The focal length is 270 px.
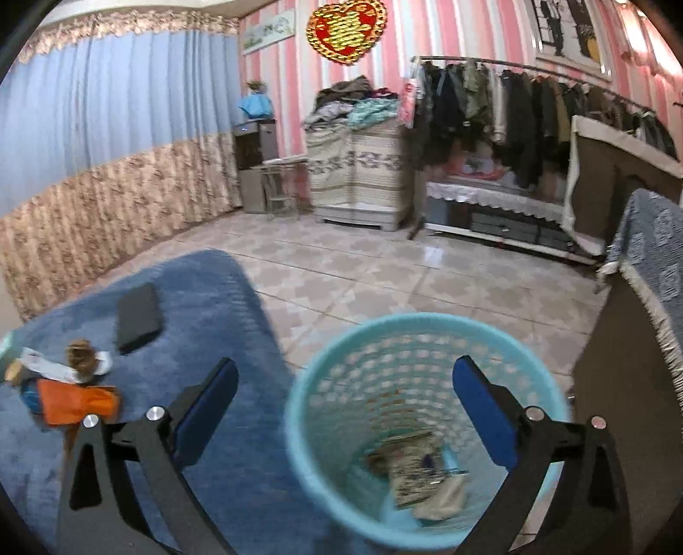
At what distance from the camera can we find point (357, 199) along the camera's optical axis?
1979 mm

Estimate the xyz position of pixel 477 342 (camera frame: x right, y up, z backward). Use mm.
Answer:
(160, -76, -278)

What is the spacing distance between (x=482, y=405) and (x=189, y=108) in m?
3.09

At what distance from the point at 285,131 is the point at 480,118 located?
6.565 ft

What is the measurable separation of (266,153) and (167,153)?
105.7cm

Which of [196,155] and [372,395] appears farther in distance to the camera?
[196,155]

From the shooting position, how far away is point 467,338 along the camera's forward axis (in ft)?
0.94

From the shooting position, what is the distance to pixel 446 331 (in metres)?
0.30

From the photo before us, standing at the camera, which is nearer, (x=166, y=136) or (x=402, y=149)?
(x=402, y=149)

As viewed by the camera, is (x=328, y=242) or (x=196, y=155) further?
(x=196, y=155)

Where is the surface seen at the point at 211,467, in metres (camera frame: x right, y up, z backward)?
(-0.103, -0.149, -0.152)

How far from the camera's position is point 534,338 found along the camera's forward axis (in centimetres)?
88.2

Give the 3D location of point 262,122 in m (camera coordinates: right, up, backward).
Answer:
(-0.823, 1.620, -2.357)

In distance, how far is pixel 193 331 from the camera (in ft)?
0.97

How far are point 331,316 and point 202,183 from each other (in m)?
2.31

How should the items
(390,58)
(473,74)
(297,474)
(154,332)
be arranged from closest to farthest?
1. (297,474)
2. (154,332)
3. (473,74)
4. (390,58)

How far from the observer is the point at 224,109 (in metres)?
2.36

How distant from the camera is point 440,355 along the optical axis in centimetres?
31.0

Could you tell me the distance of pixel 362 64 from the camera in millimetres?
1812

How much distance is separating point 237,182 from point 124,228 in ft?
4.63

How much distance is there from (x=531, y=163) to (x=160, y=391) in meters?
1.85

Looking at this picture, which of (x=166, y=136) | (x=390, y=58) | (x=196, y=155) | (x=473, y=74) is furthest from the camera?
(x=196, y=155)

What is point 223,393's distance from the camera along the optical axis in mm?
90
